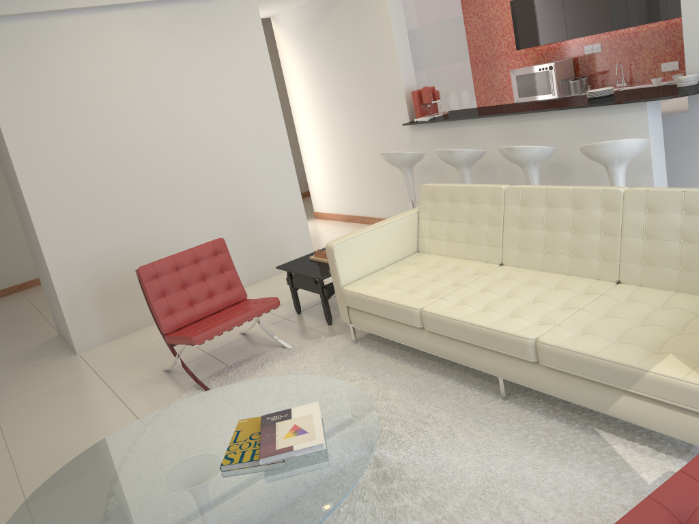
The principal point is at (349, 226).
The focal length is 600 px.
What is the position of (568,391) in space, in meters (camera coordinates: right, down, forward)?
(0.99, 0.74, 2.72)

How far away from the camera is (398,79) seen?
20.8ft

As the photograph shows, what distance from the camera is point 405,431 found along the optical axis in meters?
3.04

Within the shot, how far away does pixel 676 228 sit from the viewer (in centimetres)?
294

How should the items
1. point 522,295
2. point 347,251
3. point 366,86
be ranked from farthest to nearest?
point 366,86, point 347,251, point 522,295

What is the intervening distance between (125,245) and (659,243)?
4.21 m

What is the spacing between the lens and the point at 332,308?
195 inches

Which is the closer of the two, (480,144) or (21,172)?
(21,172)

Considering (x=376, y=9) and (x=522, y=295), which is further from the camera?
(x=376, y=9)

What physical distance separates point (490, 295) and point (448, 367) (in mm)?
534

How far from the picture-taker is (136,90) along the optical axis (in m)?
5.28

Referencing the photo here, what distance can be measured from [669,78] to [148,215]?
6113 mm

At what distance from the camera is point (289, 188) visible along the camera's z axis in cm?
625

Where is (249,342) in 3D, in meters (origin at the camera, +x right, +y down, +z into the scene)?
(-0.77, 0.89, 4.63)

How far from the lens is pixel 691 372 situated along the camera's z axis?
90.1 inches

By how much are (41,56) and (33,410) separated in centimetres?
272

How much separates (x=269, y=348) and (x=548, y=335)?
88.8 inches

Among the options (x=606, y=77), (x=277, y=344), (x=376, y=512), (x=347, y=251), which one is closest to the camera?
(x=376, y=512)

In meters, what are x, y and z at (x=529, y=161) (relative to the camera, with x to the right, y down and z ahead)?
(1.41, -0.51, 4.74)

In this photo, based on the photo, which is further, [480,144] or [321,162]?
[321,162]

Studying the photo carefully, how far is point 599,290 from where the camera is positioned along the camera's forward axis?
3145 millimetres

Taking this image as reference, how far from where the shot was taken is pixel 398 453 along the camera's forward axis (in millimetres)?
2886

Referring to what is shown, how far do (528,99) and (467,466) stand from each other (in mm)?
6553
